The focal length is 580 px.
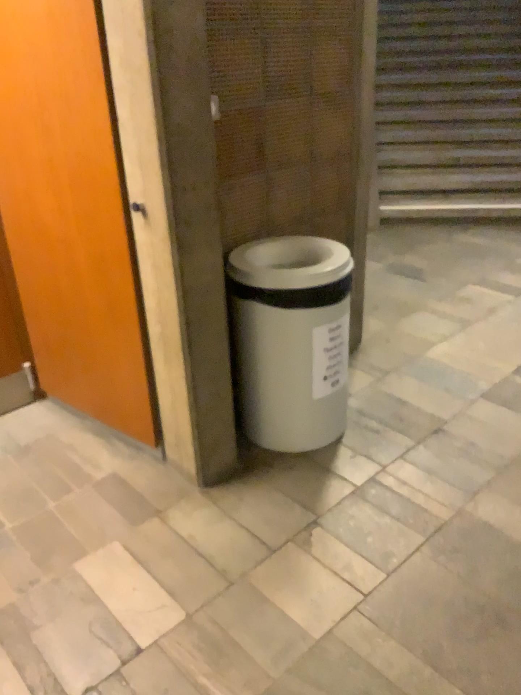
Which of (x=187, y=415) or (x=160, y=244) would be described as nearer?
(x=160, y=244)

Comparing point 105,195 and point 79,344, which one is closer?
point 105,195

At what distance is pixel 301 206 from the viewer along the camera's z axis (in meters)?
2.48

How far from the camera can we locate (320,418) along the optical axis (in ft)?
7.27

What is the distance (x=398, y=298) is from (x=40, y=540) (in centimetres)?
246

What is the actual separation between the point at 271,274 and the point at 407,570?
106 centimetres

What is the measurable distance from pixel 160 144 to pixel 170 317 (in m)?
0.52

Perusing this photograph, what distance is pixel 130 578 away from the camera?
5.73 feet

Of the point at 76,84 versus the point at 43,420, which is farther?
the point at 43,420

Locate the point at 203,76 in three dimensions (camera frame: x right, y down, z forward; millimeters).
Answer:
(-157, -741, 1643)

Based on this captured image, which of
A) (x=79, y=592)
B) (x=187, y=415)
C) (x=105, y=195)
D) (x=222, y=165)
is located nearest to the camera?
(x=79, y=592)

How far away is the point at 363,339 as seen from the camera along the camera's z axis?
3.10 meters

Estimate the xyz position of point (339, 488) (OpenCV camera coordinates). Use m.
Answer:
(0.28, 0.53, 2.07)

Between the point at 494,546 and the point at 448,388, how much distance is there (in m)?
0.93

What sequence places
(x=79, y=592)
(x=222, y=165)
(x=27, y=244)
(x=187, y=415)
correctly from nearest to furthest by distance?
1. (x=79, y=592)
2. (x=187, y=415)
3. (x=222, y=165)
4. (x=27, y=244)

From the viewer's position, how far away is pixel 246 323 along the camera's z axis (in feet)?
6.74

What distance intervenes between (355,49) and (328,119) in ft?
0.96

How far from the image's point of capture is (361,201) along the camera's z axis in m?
2.71

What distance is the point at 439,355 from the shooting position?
290 centimetres

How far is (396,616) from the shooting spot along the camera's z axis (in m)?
1.59

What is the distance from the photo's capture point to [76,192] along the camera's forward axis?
1.94m

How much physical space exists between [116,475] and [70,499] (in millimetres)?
186

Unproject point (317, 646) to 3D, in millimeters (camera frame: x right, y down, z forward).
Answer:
(152, 800, 1529)
